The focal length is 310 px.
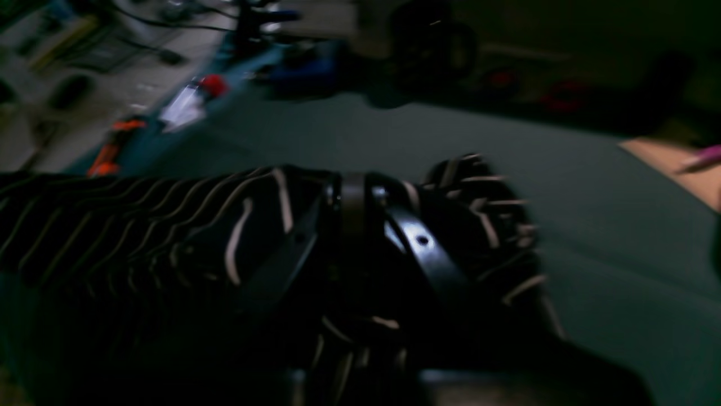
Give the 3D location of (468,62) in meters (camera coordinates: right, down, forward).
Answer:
(0.153, -0.200, 0.439)

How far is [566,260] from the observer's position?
0.940 ft

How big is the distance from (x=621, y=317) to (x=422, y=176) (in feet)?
0.735

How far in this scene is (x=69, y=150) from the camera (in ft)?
1.902

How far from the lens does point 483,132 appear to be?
39.0cm

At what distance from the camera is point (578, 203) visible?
1.031 ft

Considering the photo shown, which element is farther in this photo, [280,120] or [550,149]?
[280,120]

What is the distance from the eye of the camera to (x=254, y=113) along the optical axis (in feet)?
1.687

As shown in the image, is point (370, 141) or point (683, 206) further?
point (370, 141)

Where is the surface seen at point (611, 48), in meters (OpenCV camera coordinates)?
(0.342, -0.212, 0.417)

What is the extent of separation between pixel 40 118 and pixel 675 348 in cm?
109.8

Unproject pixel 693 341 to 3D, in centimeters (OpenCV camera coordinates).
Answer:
(26.1, 10.8, 23.6)

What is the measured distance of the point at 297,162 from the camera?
0.434 metres

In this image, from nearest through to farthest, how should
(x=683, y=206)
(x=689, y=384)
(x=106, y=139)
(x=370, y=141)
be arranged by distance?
(x=689, y=384), (x=683, y=206), (x=370, y=141), (x=106, y=139)

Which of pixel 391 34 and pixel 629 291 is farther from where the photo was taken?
pixel 391 34

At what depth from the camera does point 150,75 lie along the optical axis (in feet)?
2.223

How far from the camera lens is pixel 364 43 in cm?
55.8

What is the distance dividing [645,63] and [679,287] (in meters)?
0.307

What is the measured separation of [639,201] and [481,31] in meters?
0.329

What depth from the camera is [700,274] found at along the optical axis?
26.0cm

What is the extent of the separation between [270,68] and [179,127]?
18.9 cm

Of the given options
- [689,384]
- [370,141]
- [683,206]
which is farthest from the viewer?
[370,141]

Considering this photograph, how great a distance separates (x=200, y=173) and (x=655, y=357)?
21.46 inches
